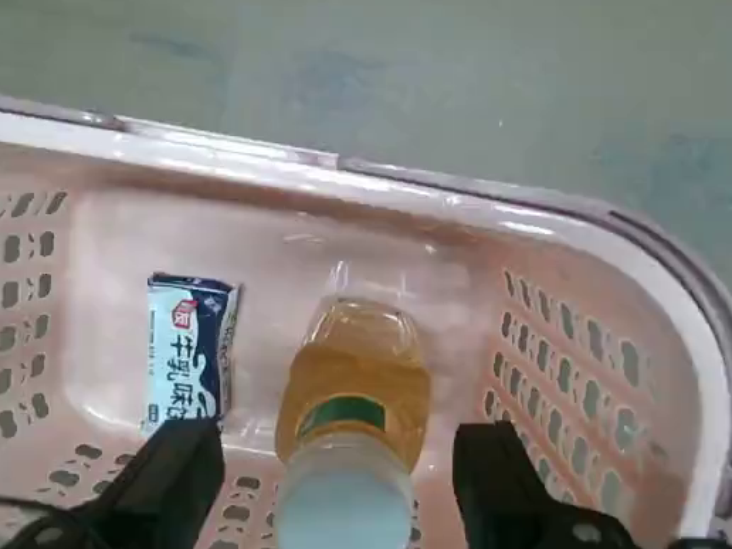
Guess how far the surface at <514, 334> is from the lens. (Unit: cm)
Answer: 27.3 centimeters from the camera.
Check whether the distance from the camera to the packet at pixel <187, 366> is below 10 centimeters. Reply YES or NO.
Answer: NO
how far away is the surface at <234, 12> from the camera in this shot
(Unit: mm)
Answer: Depth: 284 millimeters.
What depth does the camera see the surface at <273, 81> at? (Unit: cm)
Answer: Somewhere near 29.0 centimeters.
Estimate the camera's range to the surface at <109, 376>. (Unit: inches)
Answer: I'd estimate 12.5 inches.
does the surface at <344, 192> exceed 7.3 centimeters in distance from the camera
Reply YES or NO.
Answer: YES
